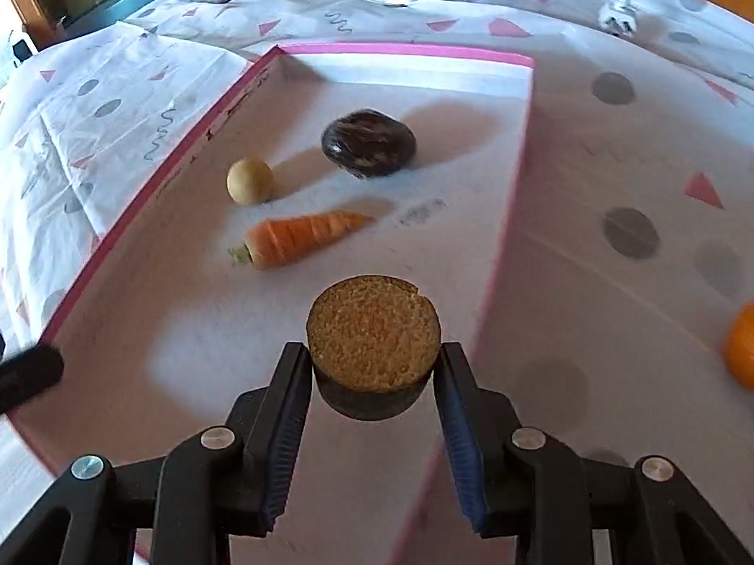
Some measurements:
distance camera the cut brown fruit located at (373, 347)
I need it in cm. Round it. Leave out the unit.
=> 11
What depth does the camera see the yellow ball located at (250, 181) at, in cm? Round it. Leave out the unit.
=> 22
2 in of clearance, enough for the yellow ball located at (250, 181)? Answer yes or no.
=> Yes
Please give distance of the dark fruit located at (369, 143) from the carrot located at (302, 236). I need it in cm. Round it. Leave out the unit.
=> 5
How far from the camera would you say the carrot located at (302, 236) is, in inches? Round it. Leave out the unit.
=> 8
